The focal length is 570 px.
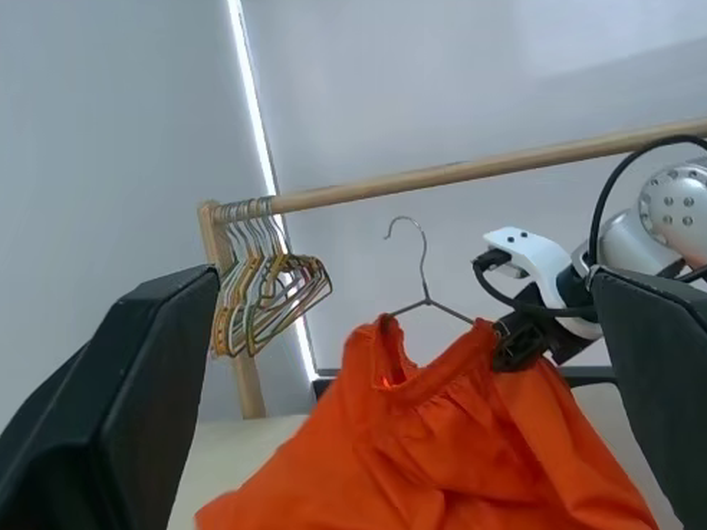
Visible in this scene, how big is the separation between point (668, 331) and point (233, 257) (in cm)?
80.5

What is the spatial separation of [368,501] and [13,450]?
1.596 feet

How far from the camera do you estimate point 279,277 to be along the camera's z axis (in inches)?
33.16

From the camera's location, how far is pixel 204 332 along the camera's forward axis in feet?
0.317

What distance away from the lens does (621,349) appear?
0.096m

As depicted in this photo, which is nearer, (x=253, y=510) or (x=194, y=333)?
(x=194, y=333)

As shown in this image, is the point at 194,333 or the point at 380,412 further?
the point at 380,412

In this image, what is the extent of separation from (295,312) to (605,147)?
1.546ft

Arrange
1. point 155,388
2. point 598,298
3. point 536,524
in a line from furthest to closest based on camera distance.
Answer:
point 536,524 → point 598,298 → point 155,388

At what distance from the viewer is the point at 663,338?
0.082 metres

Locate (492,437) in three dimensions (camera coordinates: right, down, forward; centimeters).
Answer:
(11.7, 14.6, 48.1)

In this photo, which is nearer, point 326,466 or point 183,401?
point 183,401

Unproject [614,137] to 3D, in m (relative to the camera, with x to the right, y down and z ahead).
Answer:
(0.303, -0.149, 0.655)

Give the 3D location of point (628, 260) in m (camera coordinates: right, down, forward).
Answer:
(0.187, -0.003, 0.385)

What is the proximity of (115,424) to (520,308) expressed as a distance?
0.401 metres

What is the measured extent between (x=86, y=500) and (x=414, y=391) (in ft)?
1.513

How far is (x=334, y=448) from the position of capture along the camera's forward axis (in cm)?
55.9

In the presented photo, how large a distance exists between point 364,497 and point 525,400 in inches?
6.90

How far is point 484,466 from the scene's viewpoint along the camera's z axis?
478 mm

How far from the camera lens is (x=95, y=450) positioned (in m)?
0.061

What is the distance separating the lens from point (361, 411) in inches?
21.97

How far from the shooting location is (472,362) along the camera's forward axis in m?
0.484

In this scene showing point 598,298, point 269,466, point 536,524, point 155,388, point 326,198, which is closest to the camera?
point 155,388
